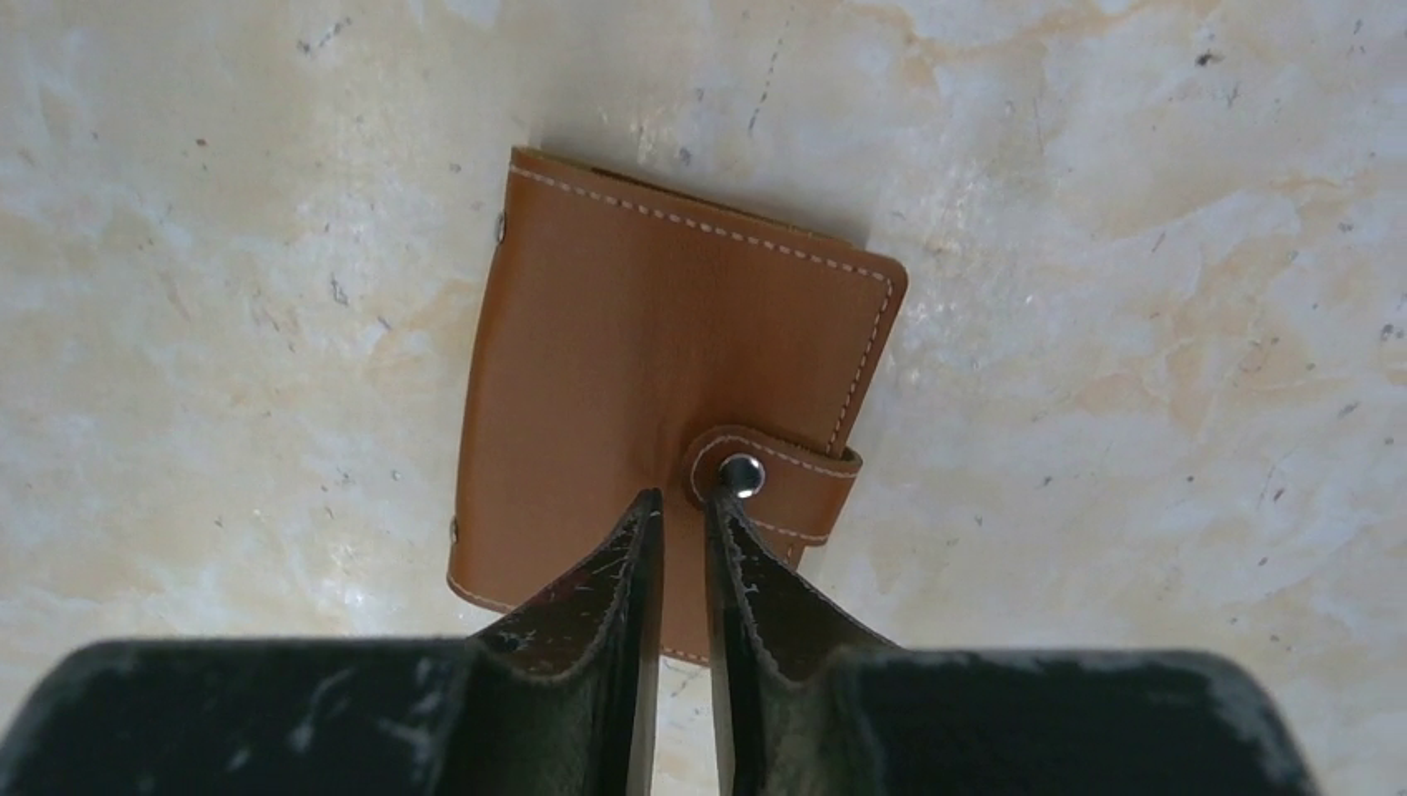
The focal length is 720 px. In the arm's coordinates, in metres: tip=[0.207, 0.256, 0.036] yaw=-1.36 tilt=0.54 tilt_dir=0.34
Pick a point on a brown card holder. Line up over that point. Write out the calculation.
Brown card holder: at (686, 322)
Spot straight below the gripper: (687, 491)
Offset right in the image ≈ 0.000 m
Offset up in the image ≈ 0.037 m
Image right, in the arm's axes = (cos(yaw), sin(yaw)) = (cos(-1.36), sin(-1.36)) = (0.209, -0.978)
Image up, in the arm's axes = (-sin(yaw), cos(yaw)) = (0.978, 0.209)
Move = offset right × image right + offset up × image up = 0.000 × (0.209, -0.978) + 0.037 × (0.978, 0.209) = (0.036, 0.008) m
New position = tip + move = (0.207, 0.256) + (0.036, 0.008) = (0.243, 0.264) m
Distance to move = √(0.036² + 0.008²) = 0.037 m
Lined up before moving (within 0.02 m)? 0.037 ≥ 0.02, so no
